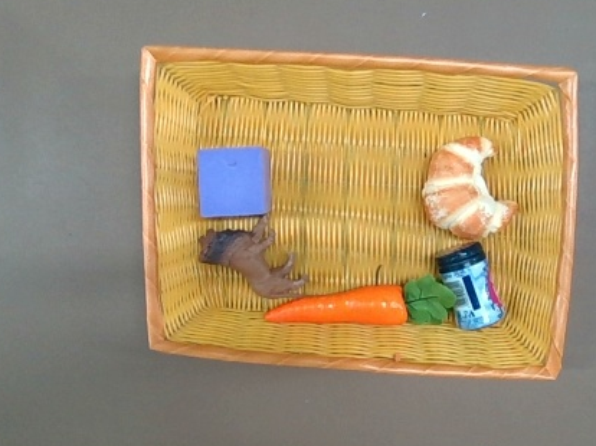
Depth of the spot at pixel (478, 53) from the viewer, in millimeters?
545 mm
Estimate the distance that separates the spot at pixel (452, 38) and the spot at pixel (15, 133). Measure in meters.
0.459 m
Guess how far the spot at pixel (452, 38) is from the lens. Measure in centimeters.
54.8 cm
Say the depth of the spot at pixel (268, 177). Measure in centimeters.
53.6 cm
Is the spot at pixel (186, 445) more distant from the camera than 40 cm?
Yes
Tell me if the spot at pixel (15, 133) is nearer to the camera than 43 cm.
No
